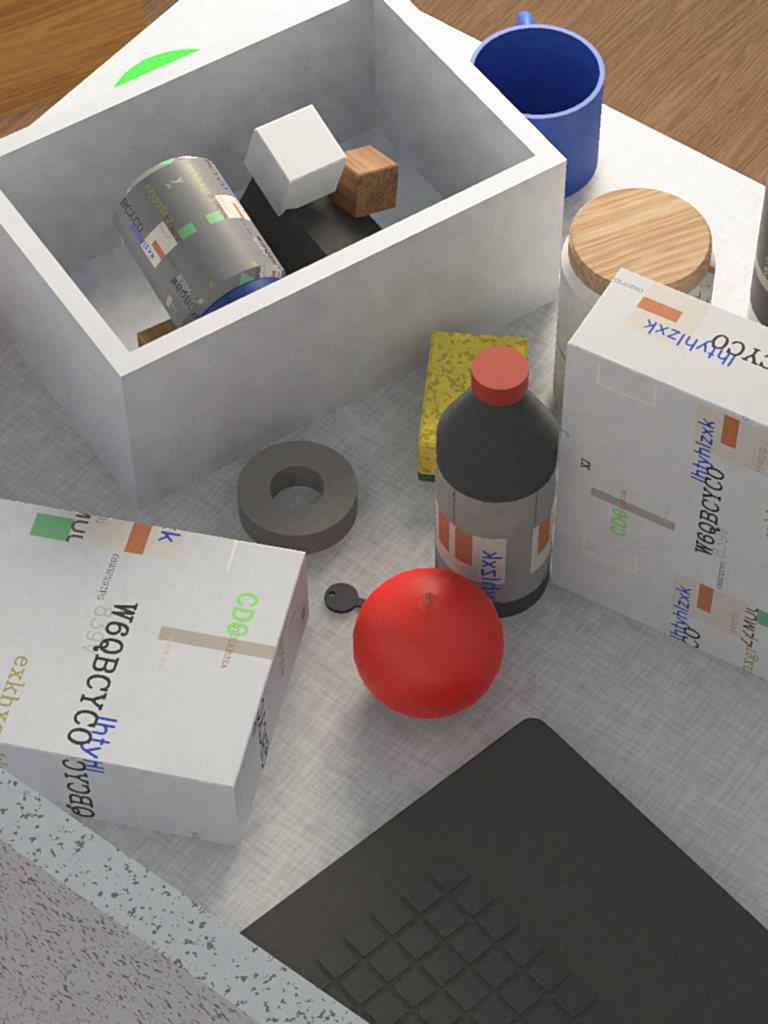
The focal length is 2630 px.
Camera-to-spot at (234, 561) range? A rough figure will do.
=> 5 feet
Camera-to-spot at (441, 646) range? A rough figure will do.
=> 5 feet
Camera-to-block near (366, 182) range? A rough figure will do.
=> 5 feet
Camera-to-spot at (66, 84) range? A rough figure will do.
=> 10 feet
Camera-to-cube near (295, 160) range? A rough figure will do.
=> 5 feet
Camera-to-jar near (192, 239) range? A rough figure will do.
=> 5 feet
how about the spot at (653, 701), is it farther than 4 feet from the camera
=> Yes
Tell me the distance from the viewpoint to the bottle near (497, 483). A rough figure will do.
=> 5 feet
